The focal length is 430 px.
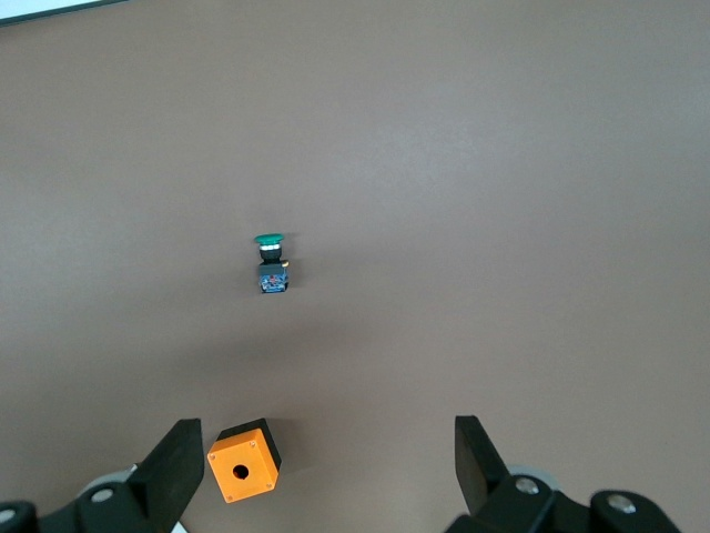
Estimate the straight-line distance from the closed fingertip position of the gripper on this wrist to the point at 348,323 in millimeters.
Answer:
459

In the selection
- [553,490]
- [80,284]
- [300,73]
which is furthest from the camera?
[80,284]

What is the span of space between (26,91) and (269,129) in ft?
1.077

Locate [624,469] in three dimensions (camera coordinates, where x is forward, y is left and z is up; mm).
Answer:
(659, -414, -311)

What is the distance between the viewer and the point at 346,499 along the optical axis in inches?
26.13

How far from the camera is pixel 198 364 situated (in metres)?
0.629

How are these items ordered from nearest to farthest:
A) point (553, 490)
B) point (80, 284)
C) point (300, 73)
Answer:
point (553, 490)
point (300, 73)
point (80, 284)

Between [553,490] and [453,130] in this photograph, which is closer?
[553,490]

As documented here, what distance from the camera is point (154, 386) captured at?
634 mm

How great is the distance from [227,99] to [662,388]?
75.6 centimetres

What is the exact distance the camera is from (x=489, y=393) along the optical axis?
0.639 m

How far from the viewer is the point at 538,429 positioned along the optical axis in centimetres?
64.8

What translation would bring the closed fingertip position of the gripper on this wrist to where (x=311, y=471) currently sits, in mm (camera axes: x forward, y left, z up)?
(492, 60, -252)

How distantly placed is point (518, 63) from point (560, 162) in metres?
0.145

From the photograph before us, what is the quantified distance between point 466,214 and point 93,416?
24.65 inches

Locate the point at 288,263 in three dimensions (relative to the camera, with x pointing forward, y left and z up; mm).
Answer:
(609, 97, 6)

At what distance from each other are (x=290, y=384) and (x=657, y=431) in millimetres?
564

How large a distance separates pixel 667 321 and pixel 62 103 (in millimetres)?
906

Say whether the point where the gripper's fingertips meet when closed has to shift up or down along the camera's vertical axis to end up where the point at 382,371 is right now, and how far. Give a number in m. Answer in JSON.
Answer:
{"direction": "down", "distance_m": 0.092}

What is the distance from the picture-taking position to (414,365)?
63.2cm

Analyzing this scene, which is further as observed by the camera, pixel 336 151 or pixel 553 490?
pixel 336 151

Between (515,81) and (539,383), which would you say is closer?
(515,81)

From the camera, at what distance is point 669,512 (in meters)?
0.671

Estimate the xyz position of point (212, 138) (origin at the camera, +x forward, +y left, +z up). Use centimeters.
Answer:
(58.2, 19.7, 17.7)

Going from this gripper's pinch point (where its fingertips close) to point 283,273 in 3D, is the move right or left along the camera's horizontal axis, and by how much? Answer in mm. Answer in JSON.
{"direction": "left", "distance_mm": 90}

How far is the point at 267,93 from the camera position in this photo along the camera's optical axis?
574 mm

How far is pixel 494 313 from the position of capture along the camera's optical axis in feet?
2.039
